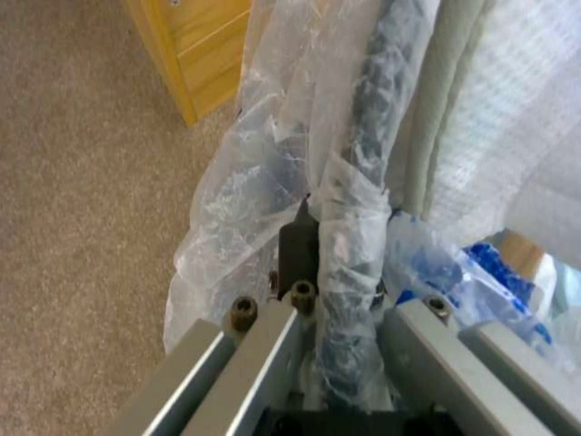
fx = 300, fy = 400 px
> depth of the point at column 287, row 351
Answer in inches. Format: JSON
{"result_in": 3.6}
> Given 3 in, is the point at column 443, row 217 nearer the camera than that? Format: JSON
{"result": false}
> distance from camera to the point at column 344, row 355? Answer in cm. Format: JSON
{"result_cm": 9.5}
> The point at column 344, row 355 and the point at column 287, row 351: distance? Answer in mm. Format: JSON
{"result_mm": 19}
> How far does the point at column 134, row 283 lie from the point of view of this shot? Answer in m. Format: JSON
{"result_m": 0.351}
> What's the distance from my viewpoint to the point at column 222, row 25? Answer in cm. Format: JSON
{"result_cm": 35.4}
